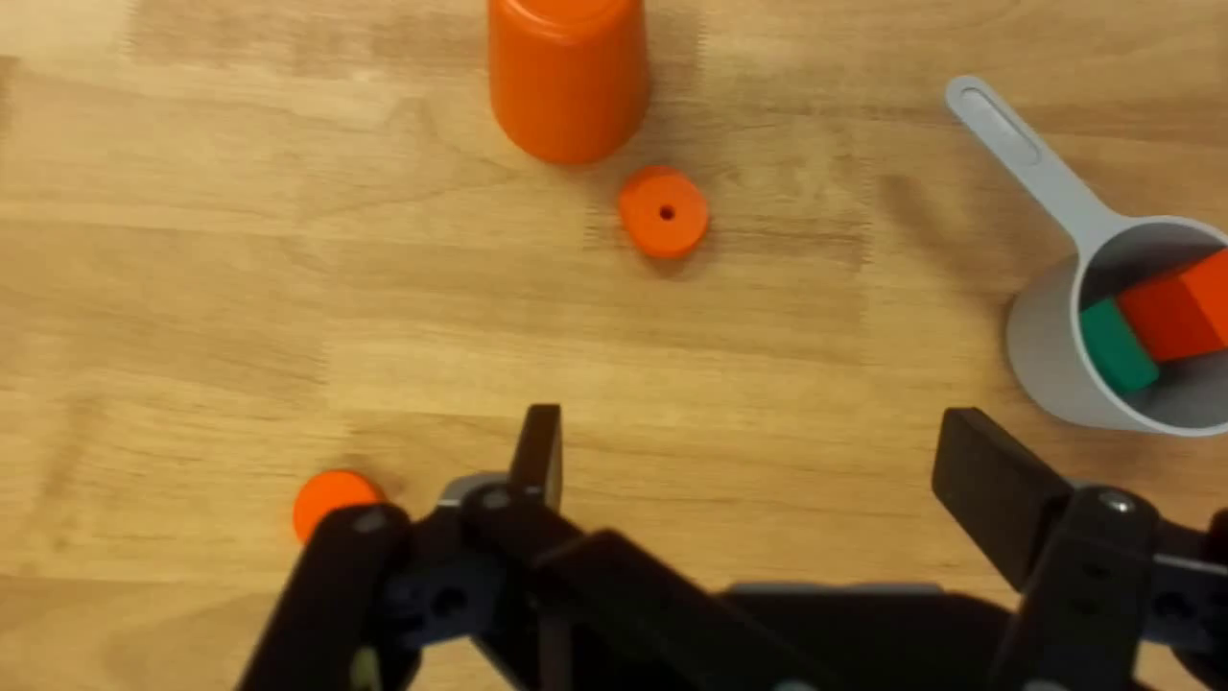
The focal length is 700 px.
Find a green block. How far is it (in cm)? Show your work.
Position in the image: (1116, 346)
Endpoints: (1088, 307), (1141, 390)
Apparent size = √((1141 − 1088)² + (390 − 307)²) = 98 px
Real size ≈ 4.1 cm
Distance = focal length × real size / apparent size = 700 × 4.1 / 98 = 29.3 cm
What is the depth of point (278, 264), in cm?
31.6
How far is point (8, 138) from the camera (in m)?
0.319
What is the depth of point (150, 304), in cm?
31.1
